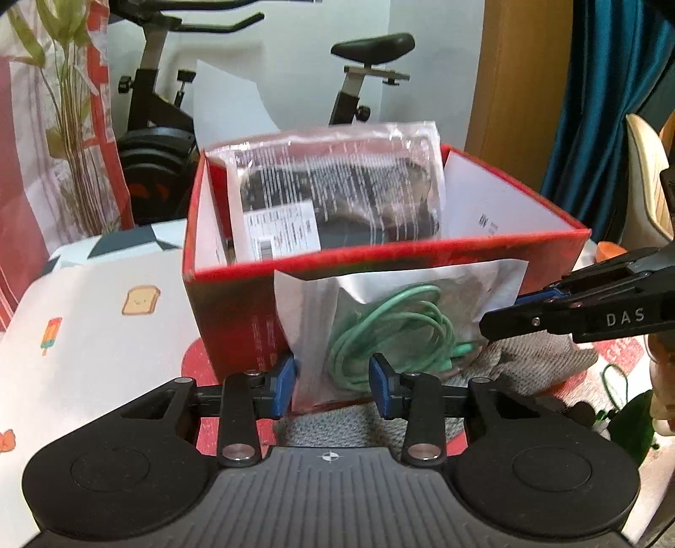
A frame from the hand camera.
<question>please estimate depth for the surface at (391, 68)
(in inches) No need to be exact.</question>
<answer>The surface at (391, 68) sits about 36 in away.</answer>
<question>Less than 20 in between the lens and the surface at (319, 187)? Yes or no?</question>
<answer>Yes.</answer>
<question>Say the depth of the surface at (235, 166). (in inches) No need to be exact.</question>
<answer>Roughly 11 in from the viewpoint.</answer>
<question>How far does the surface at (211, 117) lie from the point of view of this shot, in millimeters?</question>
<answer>Approximately 736 mm.</answer>
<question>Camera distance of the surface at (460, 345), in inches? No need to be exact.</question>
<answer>The camera is 8 in from the surface at (460, 345).</answer>
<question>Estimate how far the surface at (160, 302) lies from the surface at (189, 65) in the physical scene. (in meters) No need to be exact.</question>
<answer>Somewhere around 0.98 m.</answer>
